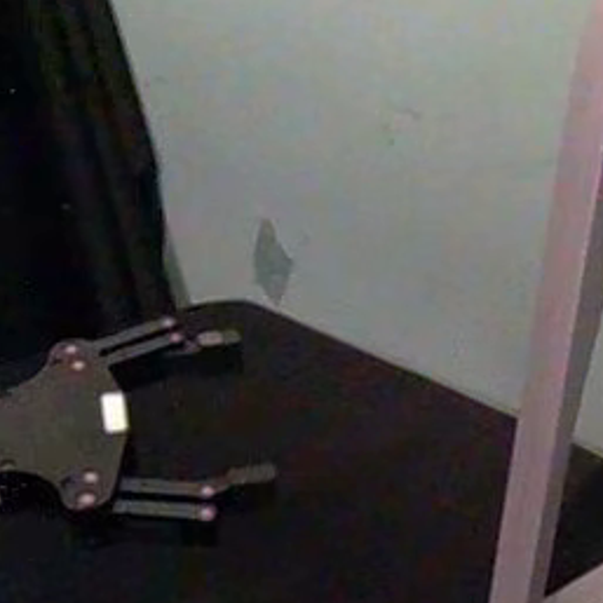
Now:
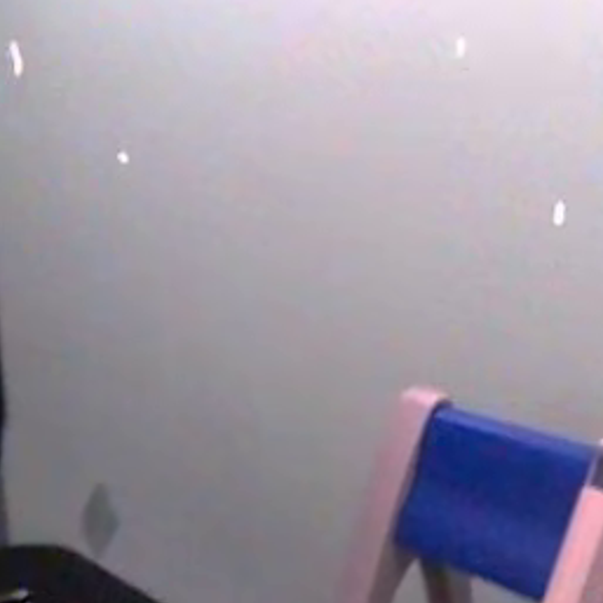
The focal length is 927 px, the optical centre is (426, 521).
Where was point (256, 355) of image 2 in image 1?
[409, 8]
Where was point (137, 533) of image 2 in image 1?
[312, 269]
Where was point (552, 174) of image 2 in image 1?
out of view
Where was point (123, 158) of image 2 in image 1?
out of view
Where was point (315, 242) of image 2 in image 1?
out of view
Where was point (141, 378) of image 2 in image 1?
[285, 80]
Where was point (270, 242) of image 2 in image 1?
out of view
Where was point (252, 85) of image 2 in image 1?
out of view
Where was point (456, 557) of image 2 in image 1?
out of view
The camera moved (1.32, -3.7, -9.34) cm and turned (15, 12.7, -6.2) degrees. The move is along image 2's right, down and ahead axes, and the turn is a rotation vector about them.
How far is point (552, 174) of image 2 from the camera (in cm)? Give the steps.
Match in image 1: out of view, so can't triangulate
Depth by eye ~ 48.9 cm
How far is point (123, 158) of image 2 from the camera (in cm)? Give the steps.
Match in image 1: out of view, so can't triangulate
Depth by eye ~ 75.5 cm
